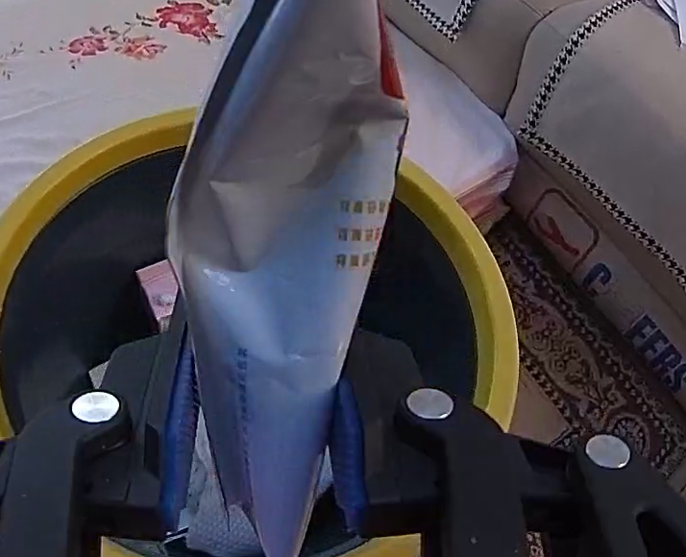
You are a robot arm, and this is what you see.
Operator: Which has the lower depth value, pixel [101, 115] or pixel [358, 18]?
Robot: pixel [358, 18]
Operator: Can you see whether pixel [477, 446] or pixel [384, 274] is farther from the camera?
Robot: pixel [384, 274]
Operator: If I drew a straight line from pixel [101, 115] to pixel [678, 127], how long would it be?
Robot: roughly 898 millimetres
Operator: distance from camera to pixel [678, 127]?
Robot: roughly 728 millimetres
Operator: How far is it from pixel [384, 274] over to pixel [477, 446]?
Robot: roughly 233 millimetres
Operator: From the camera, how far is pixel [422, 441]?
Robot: roughly 77 millimetres
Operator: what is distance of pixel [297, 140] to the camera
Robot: roughly 74 millimetres
